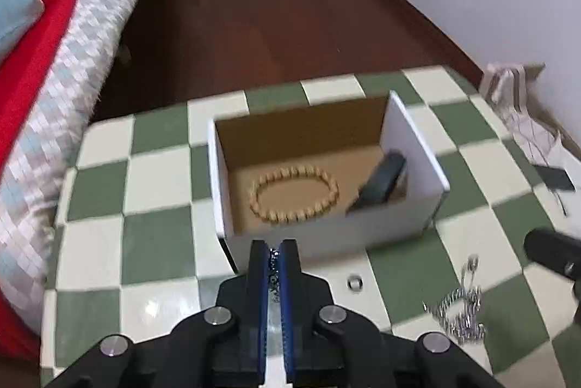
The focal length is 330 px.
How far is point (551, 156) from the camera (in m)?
0.626
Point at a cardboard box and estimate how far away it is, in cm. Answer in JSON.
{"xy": [344, 138], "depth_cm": 34.9}
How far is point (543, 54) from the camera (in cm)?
72.3
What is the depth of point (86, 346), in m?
0.236
